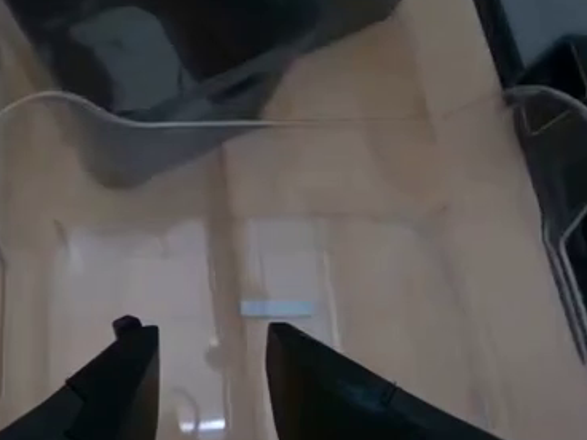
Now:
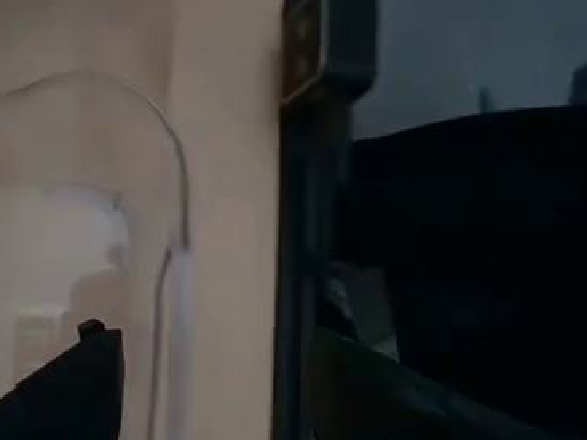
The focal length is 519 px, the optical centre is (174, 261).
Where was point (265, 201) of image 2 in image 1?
[533, 208]
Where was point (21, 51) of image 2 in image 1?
[323, 120]
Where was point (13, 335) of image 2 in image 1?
[371, 334]
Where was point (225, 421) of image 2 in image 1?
[558, 391]
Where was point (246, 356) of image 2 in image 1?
[556, 333]
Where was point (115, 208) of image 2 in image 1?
[422, 225]
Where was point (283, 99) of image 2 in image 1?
[526, 131]
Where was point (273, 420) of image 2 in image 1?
out of view
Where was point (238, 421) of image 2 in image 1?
[568, 390]
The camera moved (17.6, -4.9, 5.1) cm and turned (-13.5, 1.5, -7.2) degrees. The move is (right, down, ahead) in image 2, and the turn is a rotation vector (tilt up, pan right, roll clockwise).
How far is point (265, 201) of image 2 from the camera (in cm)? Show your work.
Match in image 1: (533, 208)
Lens distortion: small
Corrected for the turn = (533, 208) rotated by (13.5, -1.5, 7.2) degrees = (540, 129)
Shift in x = 540 - 265 = 275 px
Pixels from centre = 540 - 174 = 366 px
Depth = (focal length · move right - pixels from centre · move ahead) / shift = (519 · 17.6 - 366 · 5.1) / 275 = (9134.4 - 1866.6) / 275 = 7267.8 / 275 = 26.4 cm
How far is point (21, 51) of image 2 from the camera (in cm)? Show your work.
Match in image 1: (323, 120)
Lens distortion: small
Corrected for the turn = (323, 120) rotated by (13.5, -1.5, 7.2) degrees = (348, 1)
Shift in x = 348 - 21 = 327 px
Pixels from centre = 348 - 174 = 174 px
Depth = (focal length · move right - pixels from centre · move ahead) / shift = (519 · 17.6 - 174 · 5.1) / 327 = (9134.4 - 887.4) / 327 = 8247 / 327 = 25.2 cm
